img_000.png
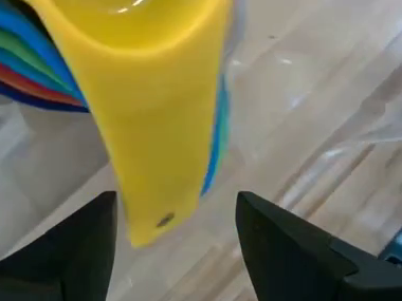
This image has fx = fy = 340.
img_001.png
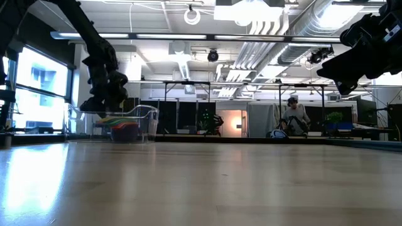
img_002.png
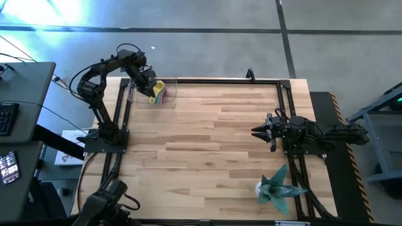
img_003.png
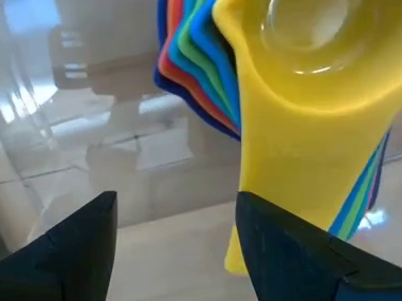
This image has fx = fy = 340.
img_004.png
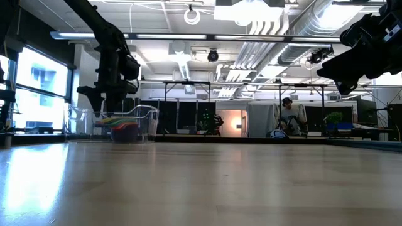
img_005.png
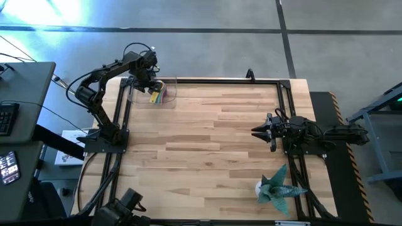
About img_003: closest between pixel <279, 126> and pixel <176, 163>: Pixel <279, 126>
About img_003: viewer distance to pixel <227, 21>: 0.10 metres
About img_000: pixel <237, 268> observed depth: 0.33 metres
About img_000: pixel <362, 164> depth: 0.43 metres
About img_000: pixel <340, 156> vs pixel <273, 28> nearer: Pixel <273, 28>
